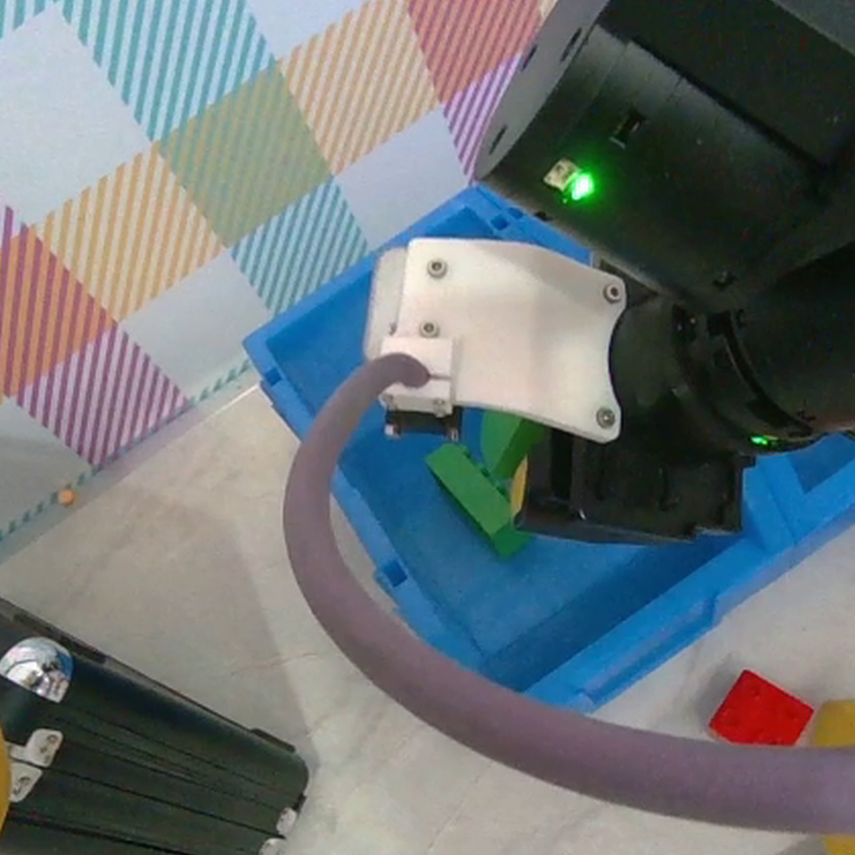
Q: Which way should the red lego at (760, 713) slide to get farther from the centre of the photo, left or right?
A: right
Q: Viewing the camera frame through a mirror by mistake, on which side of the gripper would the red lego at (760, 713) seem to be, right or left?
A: left
